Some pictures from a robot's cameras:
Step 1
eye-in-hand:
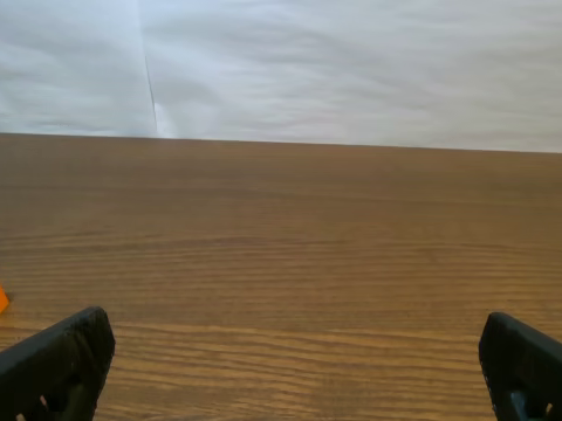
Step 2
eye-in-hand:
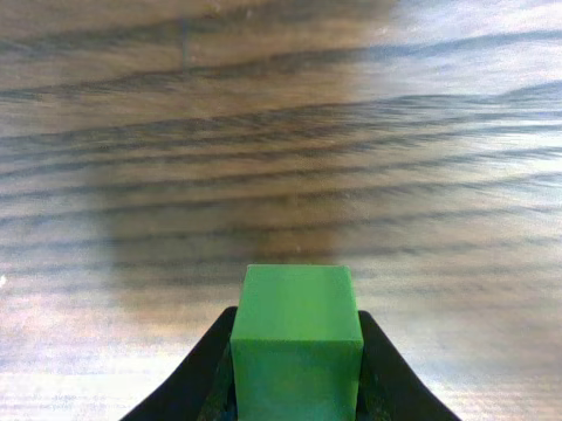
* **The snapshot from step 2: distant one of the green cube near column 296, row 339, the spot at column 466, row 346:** The spot at column 466, row 346
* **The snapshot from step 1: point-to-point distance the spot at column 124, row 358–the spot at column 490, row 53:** 596 mm
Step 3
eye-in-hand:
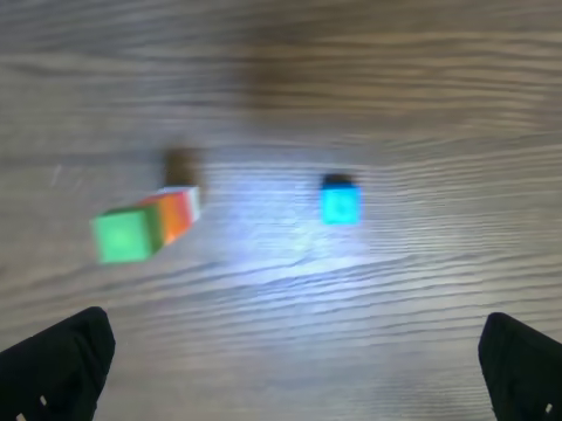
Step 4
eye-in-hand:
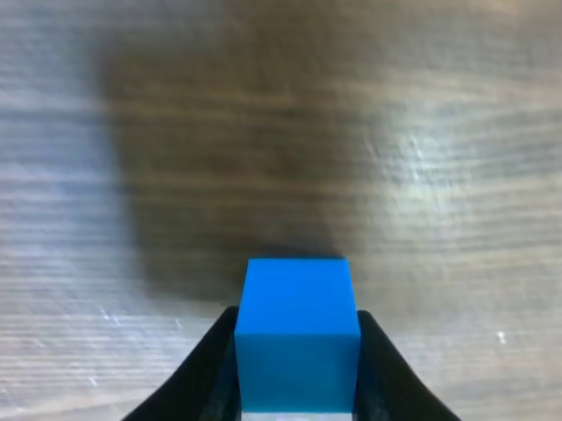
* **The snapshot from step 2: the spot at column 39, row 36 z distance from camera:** 88 mm
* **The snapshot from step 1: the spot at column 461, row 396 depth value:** 260 mm
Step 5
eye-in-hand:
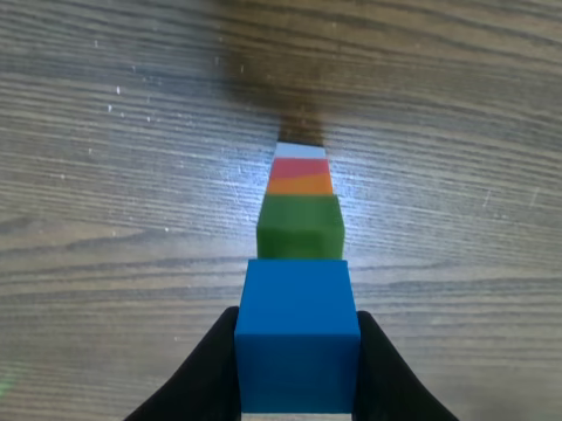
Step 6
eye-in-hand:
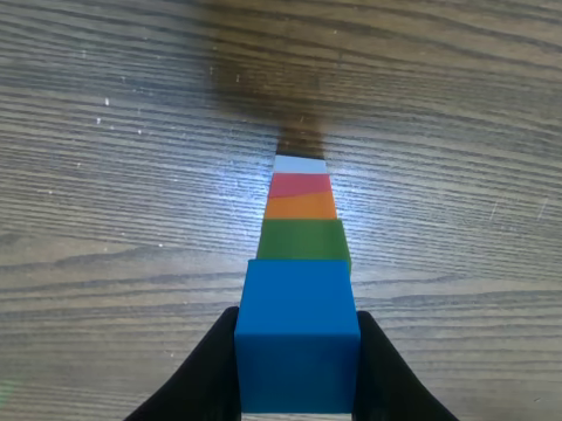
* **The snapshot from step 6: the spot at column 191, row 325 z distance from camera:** 244 mm
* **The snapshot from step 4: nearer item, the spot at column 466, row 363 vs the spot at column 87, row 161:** The spot at column 87, row 161
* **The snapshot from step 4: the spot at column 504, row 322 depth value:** 112 mm
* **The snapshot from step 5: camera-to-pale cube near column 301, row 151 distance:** 193 mm
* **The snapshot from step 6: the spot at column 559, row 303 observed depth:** 226 mm
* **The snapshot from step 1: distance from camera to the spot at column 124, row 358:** 284 mm
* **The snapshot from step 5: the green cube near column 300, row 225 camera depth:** 120 mm
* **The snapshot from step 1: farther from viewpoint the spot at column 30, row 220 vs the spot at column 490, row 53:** The spot at column 490, row 53
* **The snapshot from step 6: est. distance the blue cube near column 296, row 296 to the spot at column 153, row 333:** 192 mm
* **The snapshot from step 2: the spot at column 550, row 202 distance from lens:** 106 mm
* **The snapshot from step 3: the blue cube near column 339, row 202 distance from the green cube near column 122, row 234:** 141 mm
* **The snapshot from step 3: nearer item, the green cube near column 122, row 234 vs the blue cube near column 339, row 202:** The green cube
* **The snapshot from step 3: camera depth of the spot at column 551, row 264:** 294 mm
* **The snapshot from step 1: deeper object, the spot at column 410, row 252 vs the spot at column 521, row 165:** The spot at column 521, row 165
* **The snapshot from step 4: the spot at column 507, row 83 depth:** 80 mm
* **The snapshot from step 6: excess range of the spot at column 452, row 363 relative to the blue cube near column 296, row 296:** 163 mm
